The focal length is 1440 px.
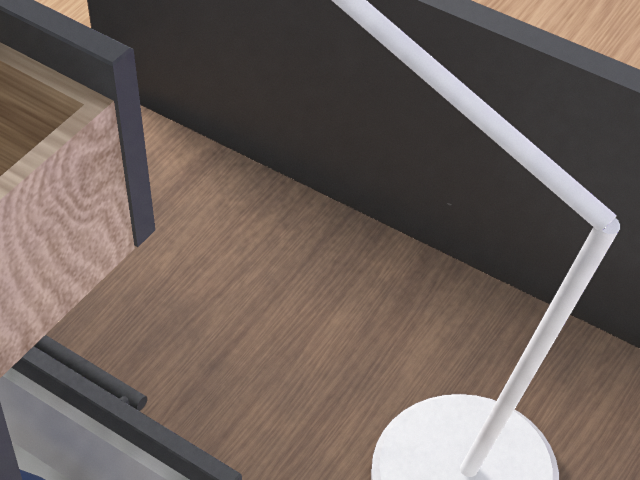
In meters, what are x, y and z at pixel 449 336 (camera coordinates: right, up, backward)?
(0.095, -0.071, -1.055)

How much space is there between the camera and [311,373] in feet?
3.388

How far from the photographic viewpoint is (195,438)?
99.6cm

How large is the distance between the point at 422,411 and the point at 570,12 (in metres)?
1.637

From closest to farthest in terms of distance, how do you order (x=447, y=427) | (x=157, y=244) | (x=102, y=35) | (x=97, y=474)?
1. (x=102, y=35)
2. (x=97, y=474)
3. (x=447, y=427)
4. (x=157, y=244)

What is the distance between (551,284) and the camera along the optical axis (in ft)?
3.530

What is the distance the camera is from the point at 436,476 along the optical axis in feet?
3.135

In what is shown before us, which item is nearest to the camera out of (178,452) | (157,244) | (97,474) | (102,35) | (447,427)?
(102,35)

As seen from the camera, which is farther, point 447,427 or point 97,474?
point 447,427

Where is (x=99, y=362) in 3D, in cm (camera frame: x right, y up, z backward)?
(-15.9, -8.9, -103.8)

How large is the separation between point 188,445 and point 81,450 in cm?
9.4

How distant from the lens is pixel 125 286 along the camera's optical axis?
1.085 metres

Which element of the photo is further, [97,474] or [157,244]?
[157,244]

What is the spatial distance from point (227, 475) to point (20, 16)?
1.204ft

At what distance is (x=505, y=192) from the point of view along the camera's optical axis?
40.88 inches

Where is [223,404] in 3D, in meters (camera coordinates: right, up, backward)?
(-0.068, -0.116, -1.015)

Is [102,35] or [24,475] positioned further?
[24,475]

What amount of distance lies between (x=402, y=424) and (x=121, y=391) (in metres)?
0.194

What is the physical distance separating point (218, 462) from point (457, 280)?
1.025 ft

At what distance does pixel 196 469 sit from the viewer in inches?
33.23

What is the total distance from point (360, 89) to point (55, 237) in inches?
20.69

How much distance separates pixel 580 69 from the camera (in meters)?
0.921

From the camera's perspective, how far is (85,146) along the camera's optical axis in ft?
1.802
